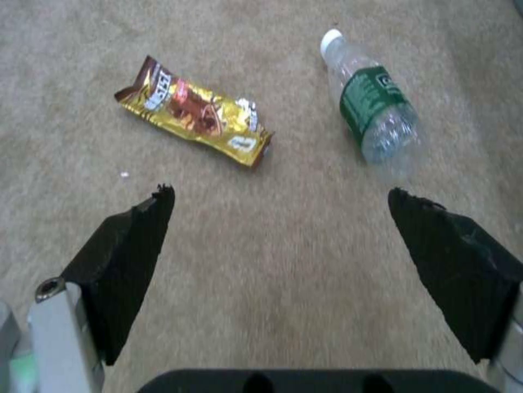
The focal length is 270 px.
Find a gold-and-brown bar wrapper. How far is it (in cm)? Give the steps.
Pixel: (196, 111)
Opposite edges: (183, 138), (205, 88)
Size in pixels = √((205 - 183)² + (138 - 88)²) = 55 px
True size ≈ 7.0 cm
Depth = focal length · true size / size in pixels = 270 · 7.0 / 55 = 34.4 cm
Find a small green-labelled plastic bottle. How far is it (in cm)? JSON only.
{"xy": [376, 103], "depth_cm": 25.5}
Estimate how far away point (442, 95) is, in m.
0.343
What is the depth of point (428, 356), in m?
0.215
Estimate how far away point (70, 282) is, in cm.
6.7
